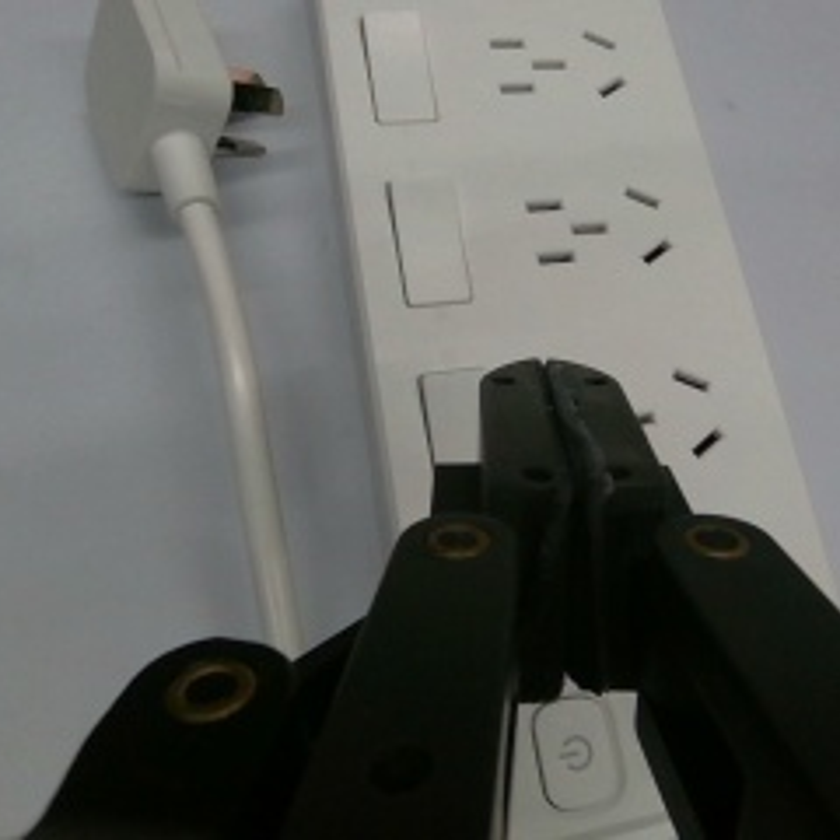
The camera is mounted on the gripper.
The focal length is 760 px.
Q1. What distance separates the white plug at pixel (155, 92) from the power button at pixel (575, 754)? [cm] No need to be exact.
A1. Going straight from the white plug at pixel (155, 92) to the power button at pixel (575, 754) covers 15 centimetres.

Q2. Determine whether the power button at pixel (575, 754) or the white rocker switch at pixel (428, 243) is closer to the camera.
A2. Comparing the power button at pixel (575, 754) with the white rocker switch at pixel (428, 243), the nearer to the camera is the power button.

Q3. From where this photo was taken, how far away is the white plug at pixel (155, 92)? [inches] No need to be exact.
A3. The white plug at pixel (155, 92) is at a depth of 6 inches.

